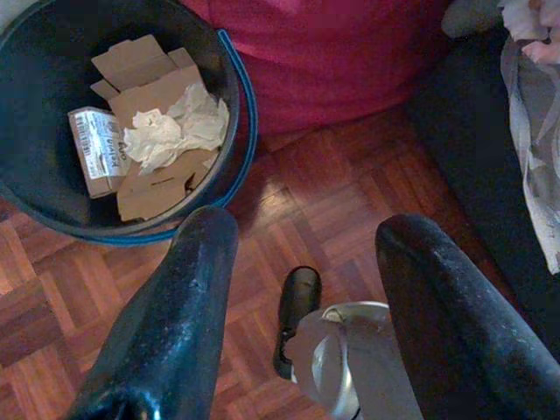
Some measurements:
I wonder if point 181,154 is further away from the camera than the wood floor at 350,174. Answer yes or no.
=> No.
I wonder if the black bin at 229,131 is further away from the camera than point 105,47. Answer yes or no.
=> No.
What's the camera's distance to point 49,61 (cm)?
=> 45.0 cm.
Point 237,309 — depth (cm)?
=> 64.3 cm.
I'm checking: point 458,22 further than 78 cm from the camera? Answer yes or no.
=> No.
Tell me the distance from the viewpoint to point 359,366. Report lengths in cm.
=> 24.2 cm.
